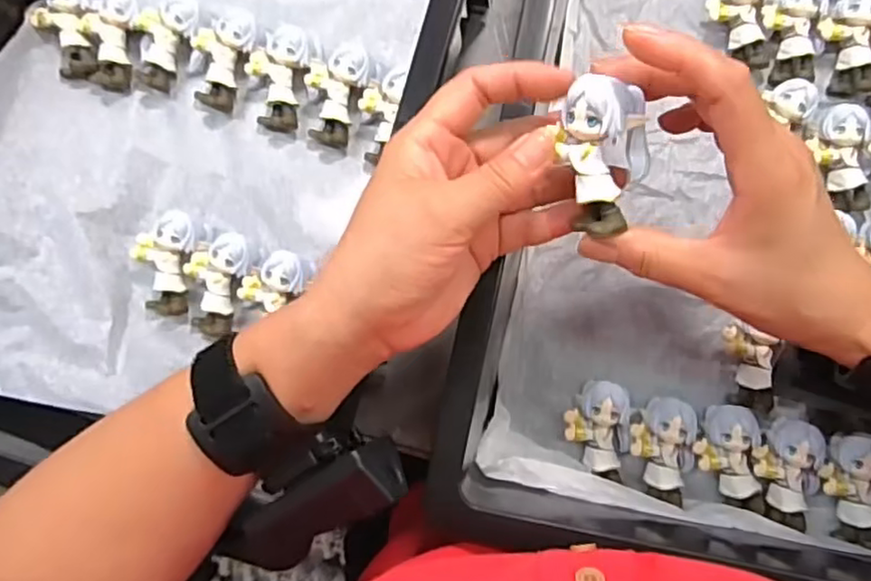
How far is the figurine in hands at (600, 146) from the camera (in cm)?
26.3
